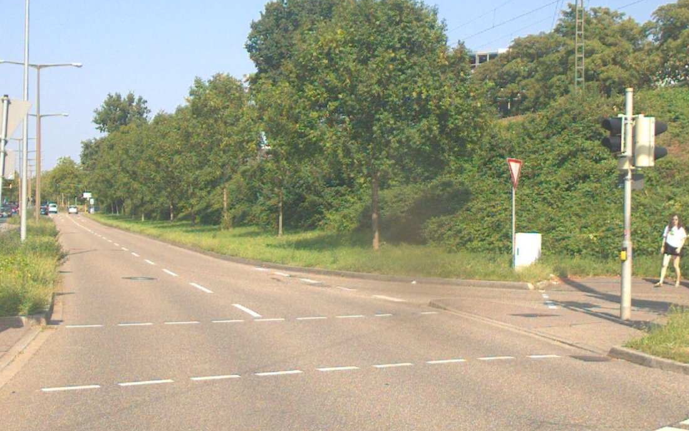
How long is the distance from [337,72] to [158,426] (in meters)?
26.3

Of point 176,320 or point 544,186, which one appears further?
point 544,186

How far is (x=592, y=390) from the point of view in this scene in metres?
9.35

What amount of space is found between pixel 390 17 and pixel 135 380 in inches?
935

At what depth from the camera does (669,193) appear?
30.0 m

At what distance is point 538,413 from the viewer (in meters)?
8.28

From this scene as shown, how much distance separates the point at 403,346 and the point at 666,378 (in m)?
3.31

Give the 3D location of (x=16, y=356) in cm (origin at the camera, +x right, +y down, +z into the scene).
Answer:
(-358, 147, 1090)

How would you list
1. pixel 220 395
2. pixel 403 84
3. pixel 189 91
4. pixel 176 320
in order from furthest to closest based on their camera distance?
pixel 189 91 > pixel 403 84 > pixel 176 320 > pixel 220 395

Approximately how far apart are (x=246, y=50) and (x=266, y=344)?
5510cm

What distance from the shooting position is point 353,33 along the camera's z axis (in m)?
32.4

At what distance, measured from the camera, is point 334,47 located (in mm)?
32314

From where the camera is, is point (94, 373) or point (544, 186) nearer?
point (94, 373)

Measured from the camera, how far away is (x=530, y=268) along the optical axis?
2496cm

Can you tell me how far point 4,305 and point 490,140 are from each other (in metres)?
27.1

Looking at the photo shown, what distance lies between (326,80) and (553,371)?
2265 centimetres

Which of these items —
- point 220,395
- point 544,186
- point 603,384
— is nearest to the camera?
point 220,395

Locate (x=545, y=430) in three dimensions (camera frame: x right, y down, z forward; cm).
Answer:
(147, 150, 749)

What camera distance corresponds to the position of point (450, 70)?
106 feet

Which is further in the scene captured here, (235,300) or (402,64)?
(402,64)

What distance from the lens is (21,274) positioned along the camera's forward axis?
17.2 m

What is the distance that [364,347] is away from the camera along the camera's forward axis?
40.4 feet

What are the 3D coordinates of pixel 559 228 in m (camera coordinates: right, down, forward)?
(6.26, 0.35, 29.88)
